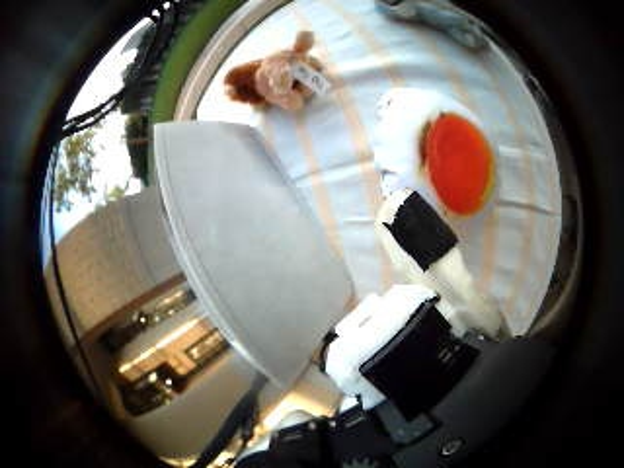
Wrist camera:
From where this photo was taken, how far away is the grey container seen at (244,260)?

11.9 centimeters or so.

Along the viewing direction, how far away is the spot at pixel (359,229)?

17.2 centimeters, roughly.

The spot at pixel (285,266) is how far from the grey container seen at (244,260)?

Close to 4.2 centimeters.

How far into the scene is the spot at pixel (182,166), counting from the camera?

Around 10.5 centimeters.

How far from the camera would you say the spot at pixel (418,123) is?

Looks like 6.1 centimeters.

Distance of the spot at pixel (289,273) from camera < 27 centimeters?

yes

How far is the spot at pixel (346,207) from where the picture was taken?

About 17.4 centimeters.

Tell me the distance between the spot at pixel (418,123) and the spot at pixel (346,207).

Roughly 12.0 centimeters in a straight line.

